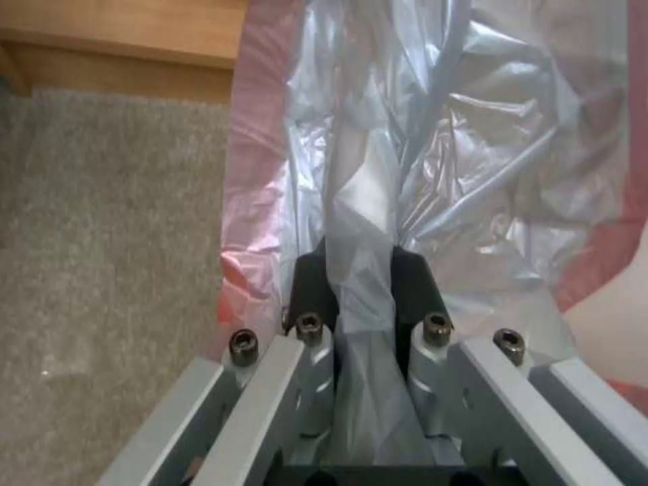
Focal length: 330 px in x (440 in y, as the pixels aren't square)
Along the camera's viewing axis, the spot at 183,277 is 35.3 centimeters out.
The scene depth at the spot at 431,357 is 9.0 centimeters.
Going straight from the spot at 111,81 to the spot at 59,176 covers 9.8 centimeters.
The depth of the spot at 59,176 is 35.0 centimeters.
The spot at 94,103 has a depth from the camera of 37.9 centimeters.
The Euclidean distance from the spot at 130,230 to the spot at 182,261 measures 6.0 centimeters.
